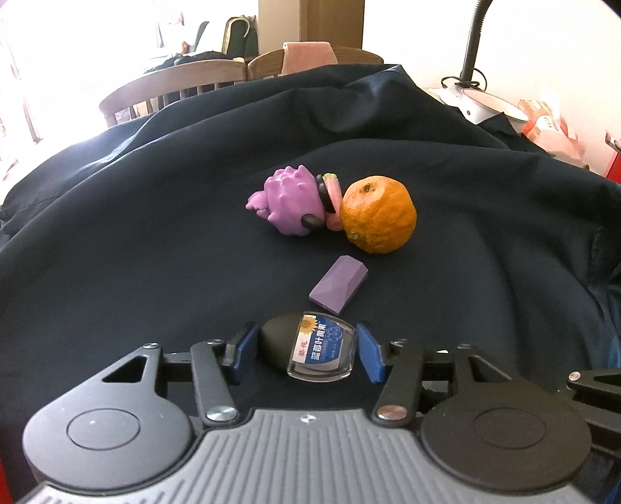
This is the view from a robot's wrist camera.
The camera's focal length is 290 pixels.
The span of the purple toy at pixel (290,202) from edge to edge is 51 mm.
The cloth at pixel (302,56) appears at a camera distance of 705 mm.
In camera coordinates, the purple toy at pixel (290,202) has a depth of 191 mm.
